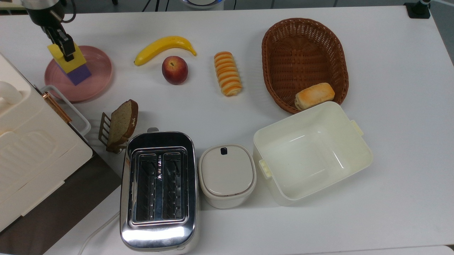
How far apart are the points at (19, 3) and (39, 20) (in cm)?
5.2
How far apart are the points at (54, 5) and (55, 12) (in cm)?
1.4
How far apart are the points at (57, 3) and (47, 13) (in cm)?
3.3
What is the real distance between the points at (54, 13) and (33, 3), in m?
0.05
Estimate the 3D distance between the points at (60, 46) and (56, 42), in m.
0.01
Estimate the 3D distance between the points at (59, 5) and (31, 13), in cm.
6.3
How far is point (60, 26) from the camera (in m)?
0.75
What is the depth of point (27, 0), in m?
0.67
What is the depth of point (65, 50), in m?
0.78
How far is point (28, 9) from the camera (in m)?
0.70
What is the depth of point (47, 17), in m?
0.72
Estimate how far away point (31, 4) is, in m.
0.67
